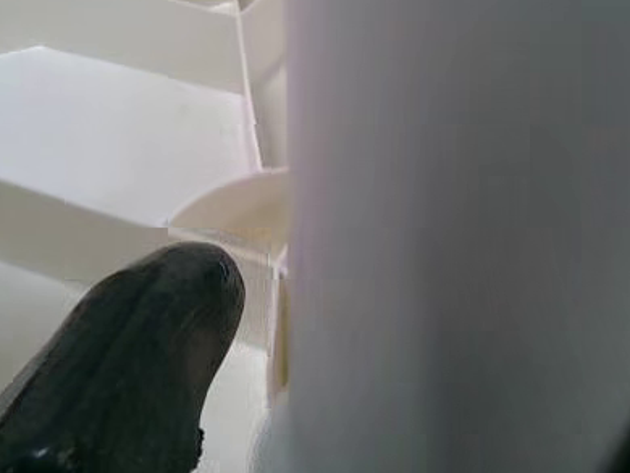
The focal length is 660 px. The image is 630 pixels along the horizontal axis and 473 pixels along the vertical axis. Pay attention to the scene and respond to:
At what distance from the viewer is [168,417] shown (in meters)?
0.071

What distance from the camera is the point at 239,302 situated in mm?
97

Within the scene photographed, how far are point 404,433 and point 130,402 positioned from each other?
0.026m

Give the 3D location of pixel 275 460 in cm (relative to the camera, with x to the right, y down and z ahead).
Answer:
(-0.4, 2.6, 7.9)

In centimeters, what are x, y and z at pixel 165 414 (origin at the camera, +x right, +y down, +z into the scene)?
(-1.5, 1.8, 7.1)

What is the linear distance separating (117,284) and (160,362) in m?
0.012

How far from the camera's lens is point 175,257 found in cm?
8.7

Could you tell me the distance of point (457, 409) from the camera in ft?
0.190

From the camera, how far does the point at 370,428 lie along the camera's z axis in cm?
6.3

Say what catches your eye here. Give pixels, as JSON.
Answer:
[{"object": "leg", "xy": [503, 139]}]

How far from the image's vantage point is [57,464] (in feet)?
0.193

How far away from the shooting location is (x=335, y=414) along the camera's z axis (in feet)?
0.215

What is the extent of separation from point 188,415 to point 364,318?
0.093 ft

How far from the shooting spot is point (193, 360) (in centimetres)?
7.8
